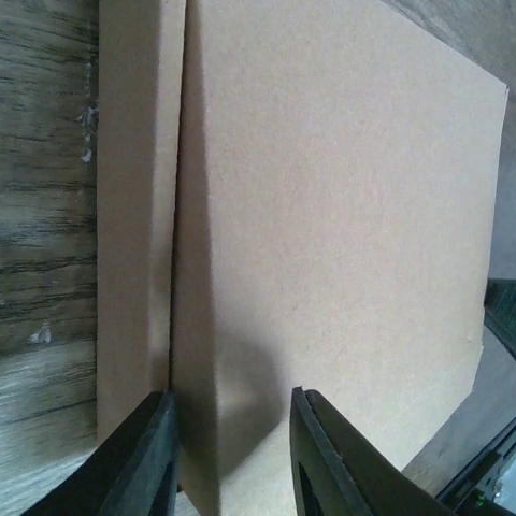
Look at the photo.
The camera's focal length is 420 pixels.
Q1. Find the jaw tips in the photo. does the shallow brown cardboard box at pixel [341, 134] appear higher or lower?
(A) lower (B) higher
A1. B

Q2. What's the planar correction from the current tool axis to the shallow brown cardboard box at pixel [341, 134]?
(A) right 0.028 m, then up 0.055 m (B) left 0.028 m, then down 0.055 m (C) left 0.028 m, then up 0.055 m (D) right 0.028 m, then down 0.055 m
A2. A

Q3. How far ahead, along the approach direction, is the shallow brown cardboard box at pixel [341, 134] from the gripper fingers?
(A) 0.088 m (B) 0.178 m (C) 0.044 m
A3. C

